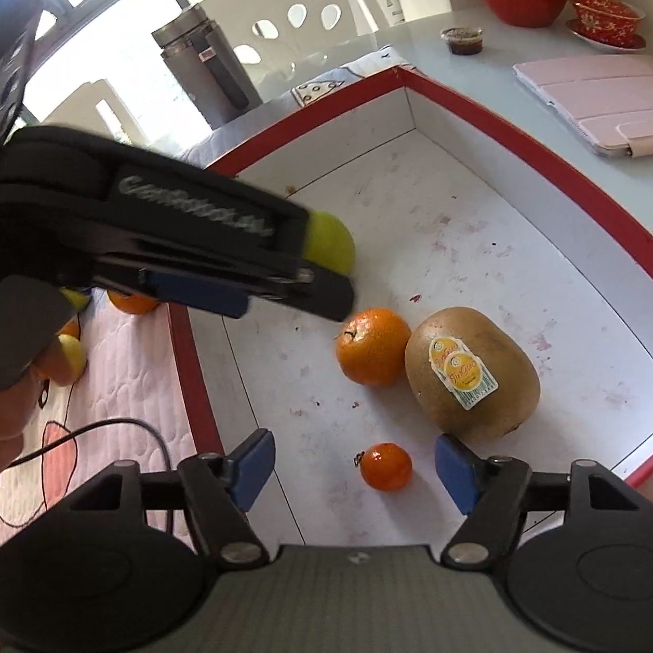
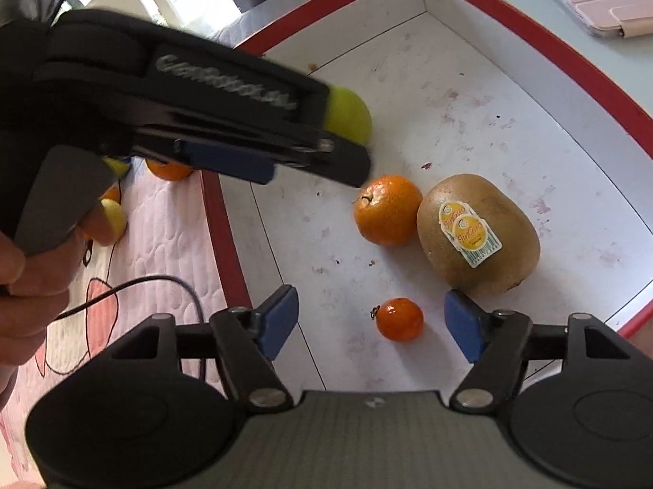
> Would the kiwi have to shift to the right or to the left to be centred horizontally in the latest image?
left
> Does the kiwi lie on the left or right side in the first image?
right
